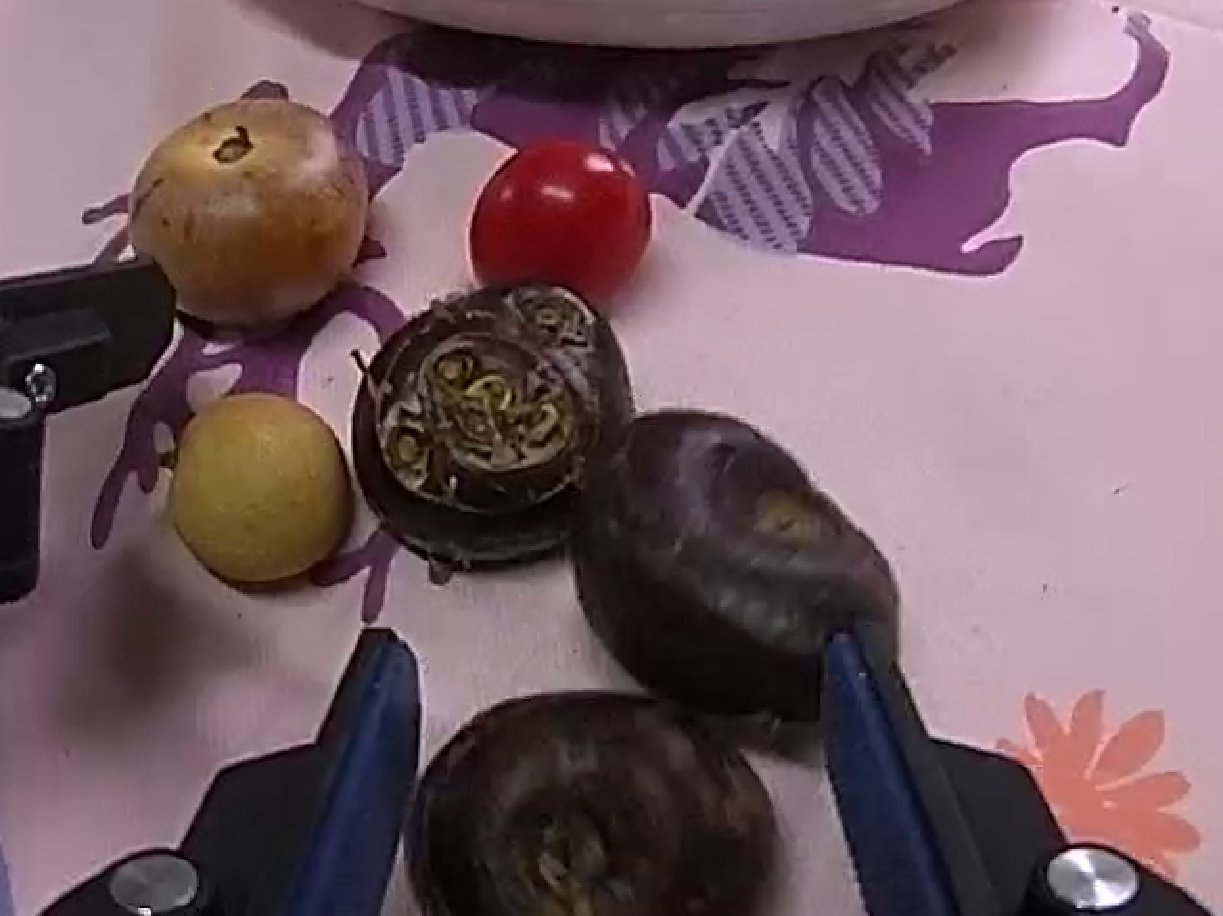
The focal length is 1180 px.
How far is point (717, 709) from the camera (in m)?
0.14
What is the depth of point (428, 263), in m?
0.21
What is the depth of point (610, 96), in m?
0.24
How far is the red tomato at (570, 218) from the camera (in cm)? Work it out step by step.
Actual size: about 2.8 cm
Edges: (478, 201), (648, 233)
Size in pixels = sqrt((648 - 478)^2 + (233 - 201)^2) = 173 px
Depth = focal length * actual size / size in pixels = 1180 * 2.8 / 173 = 19.1 cm
